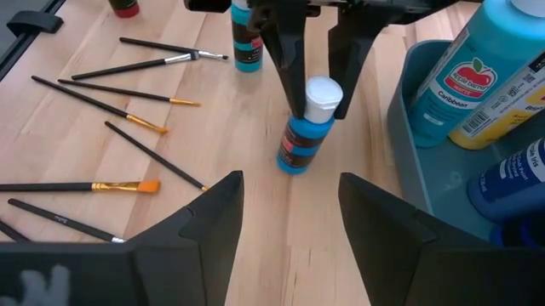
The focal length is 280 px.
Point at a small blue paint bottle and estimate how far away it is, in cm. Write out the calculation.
Position in the image: (305, 133)
Edges: (290, 116), (326, 134)
Size in pixels = √((326 − 290)² + (134 − 116)²) = 40 px
True size ≈ 3.0 cm
Depth = focal length × true size / size in pixels = 280 × 3.0 / 40 = 21.0 cm
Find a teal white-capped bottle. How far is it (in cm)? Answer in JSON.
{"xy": [498, 42], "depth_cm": 17.9}
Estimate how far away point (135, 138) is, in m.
0.279
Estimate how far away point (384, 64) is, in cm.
34.7
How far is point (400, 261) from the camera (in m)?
0.064
